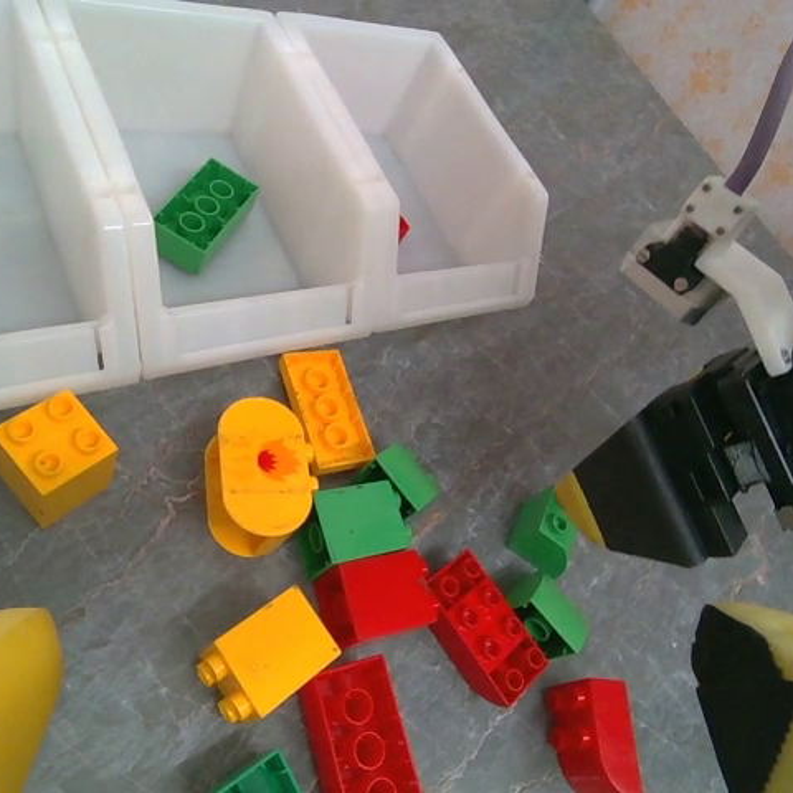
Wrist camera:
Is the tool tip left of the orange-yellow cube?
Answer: no
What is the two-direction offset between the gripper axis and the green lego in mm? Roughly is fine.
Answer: left: 89 mm; up: 10 mm
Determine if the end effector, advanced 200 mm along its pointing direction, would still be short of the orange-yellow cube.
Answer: no
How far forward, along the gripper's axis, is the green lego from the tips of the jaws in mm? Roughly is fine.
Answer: 286 mm
